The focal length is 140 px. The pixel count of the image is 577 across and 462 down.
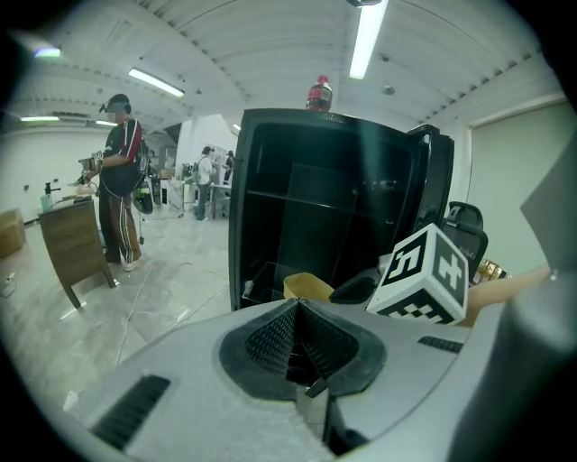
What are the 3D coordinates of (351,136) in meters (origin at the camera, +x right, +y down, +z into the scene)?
(0.109, -0.178, 0.216)

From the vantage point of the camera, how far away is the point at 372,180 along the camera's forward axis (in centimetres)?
26.9

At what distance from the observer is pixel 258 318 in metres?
0.073

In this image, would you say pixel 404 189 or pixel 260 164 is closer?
pixel 404 189

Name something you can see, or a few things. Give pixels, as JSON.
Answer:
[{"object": "black fridge", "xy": [270, 194]}, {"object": "red bottle", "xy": [319, 93]}, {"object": "yellow container", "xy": [306, 286]}]

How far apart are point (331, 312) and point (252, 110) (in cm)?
33.6

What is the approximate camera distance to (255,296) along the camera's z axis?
394mm

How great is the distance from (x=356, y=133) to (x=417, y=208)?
0.186m

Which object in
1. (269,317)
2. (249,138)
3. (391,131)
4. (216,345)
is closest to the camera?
(216,345)

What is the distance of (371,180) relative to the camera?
271 millimetres

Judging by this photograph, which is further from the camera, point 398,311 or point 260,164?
point 260,164

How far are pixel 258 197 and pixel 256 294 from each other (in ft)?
0.987

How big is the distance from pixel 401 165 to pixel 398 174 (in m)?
0.019

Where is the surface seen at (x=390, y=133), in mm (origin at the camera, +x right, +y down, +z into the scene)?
(173, -172, 180)

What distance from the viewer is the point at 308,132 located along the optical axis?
23.3cm

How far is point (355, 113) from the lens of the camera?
82.46 inches

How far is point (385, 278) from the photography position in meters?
0.117

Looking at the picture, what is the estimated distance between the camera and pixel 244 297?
1.132 ft
